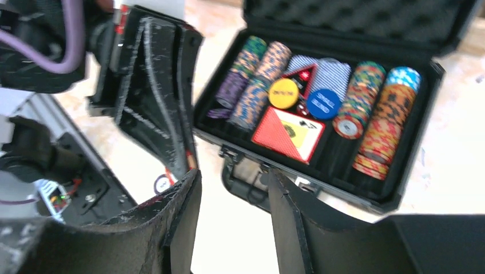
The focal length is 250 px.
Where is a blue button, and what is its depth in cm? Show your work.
Location: (324, 103)
Endpoints: (306, 104), (341, 104)
Size in the image = 341 − 306 = 35 px
Actual size ≈ 4.9 cm
Depth = focal length × actual size ÷ size in the image = 250 × 4.9 ÷ 35 = 35.0 cm
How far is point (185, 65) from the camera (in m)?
0.201
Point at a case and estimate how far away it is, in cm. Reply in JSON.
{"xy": [393, 32], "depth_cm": 34.6}
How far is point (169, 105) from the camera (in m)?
0.191
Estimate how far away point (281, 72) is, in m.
0.413
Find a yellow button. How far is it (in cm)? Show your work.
Location: (283, 89)
Endpoints: (281, 108), (285, 78)
Size in the image = √((285 − 281)² + (108 − 78)²) = 30 px
Actual size ≈ 5.0 cm
Depth = focal length × actual size ÷ size in the image = 250 × 5.0 ÷ 30 = 41.7 cm
